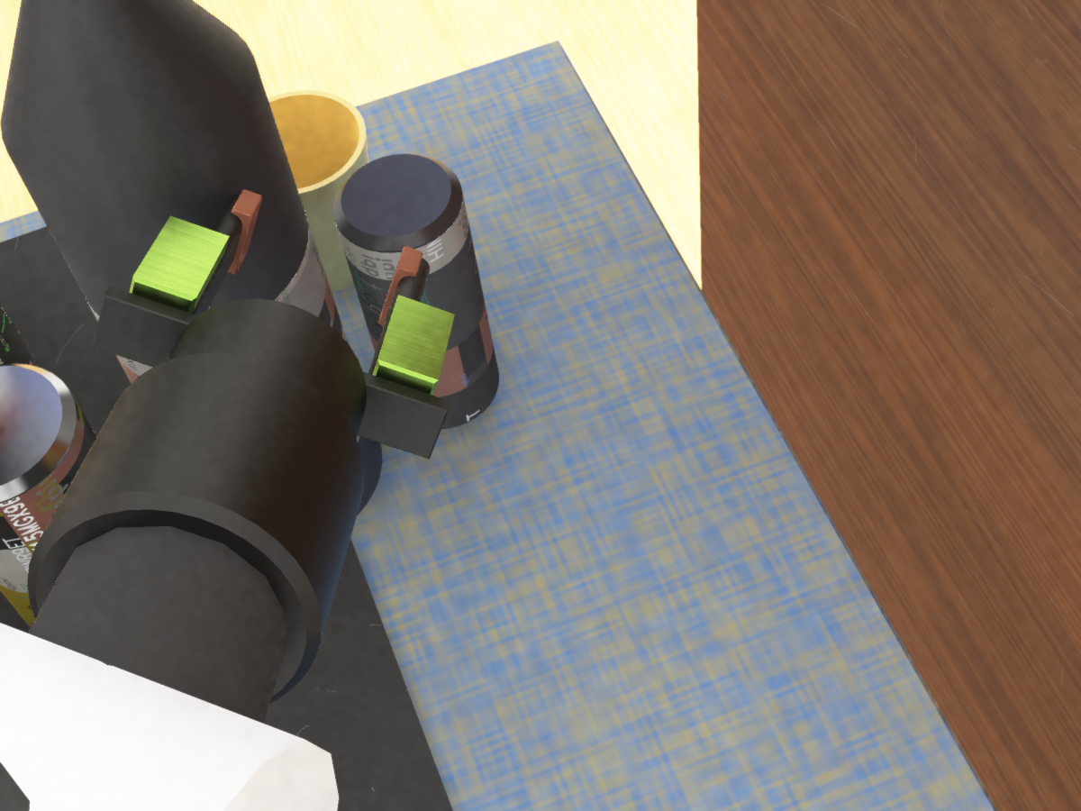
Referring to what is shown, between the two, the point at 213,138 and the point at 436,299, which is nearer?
the point at 213,138

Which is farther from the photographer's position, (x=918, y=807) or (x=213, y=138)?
(x=918, y=807)

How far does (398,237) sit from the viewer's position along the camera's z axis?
60.6cm

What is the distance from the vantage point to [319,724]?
63.3 centimetres

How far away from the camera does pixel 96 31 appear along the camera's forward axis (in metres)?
0.47

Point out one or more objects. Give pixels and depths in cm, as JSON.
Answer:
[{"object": "can", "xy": [436, 228], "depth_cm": 60.9}]

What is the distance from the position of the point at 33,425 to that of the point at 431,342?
0.19 meters

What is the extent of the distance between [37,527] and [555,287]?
28.2 centimetres

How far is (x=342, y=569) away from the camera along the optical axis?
2.210 feet

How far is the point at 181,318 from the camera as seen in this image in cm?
44.6

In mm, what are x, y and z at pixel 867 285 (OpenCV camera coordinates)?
(166, -61, 783)

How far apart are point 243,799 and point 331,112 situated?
506mm

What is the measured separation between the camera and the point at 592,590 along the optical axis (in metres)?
0.66

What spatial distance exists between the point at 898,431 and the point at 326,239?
1.037 ft

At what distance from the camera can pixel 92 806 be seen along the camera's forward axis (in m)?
0.27

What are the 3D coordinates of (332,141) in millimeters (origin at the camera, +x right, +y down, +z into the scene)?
(-102, -129, 751)

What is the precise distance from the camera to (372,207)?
616 mm

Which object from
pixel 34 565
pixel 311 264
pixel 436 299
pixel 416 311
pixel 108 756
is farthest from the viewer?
pixel 436 299
